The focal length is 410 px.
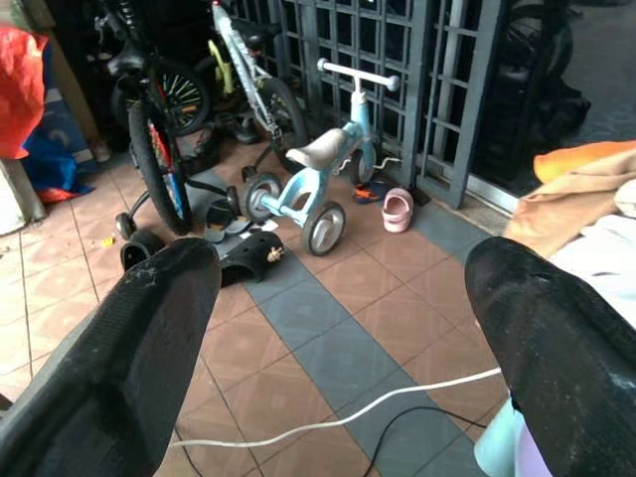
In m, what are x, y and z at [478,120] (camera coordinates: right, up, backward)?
(0.416, 0.312, -1.088)

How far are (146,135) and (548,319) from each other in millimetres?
1160

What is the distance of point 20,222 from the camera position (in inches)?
55.30

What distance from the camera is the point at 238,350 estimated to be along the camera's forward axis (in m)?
1.000

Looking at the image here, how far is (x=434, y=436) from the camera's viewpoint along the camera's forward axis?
2.668ft

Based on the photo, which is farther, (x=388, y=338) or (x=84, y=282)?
(x=84, y=282)

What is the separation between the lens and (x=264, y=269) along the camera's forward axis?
3.838 feet

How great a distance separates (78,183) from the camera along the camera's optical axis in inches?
62.72

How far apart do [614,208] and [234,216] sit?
116.1 centimetres

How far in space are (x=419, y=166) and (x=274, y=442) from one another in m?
0.923

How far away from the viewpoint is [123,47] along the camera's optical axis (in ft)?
4.032

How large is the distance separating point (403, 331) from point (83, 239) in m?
1.084

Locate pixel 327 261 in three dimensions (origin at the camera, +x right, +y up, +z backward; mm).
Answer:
(12, -73, -1189)

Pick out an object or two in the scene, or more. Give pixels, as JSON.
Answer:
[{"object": "white cable", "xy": [328, 424]}]

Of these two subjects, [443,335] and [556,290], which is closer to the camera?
[556,290]

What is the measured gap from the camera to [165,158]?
1.256 m

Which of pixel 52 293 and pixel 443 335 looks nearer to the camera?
pixel 443 335

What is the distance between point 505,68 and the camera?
3.577 feet
